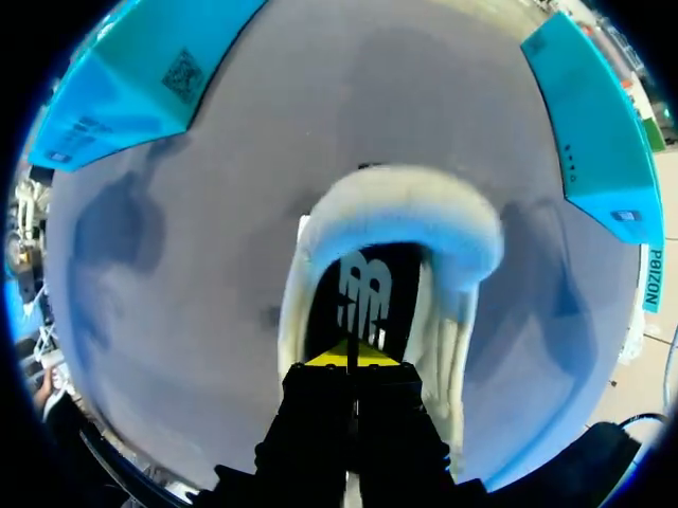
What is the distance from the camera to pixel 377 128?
0.490ft

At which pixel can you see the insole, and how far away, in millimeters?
[360,303], 118 millimeters

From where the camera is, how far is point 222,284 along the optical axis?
0.488 ft

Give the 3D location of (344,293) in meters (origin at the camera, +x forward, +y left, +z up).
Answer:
(0.117, 0.005, -0.018)

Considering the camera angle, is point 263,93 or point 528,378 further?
point 528,378

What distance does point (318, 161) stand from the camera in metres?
0.148

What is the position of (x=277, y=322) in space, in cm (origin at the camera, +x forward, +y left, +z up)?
(15.5, 5.7, -4.6)

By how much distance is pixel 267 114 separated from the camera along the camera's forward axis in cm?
14.1

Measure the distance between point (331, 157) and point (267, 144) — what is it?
51 mm

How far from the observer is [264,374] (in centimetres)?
15.7

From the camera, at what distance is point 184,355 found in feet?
0.492

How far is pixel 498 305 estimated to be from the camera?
17.0 centimetres

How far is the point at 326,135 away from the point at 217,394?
247 millimetres

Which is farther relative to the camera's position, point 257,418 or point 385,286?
point 257,418

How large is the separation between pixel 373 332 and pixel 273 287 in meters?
0.079

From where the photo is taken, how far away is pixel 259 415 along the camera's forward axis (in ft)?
0.527

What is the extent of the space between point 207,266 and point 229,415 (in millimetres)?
153
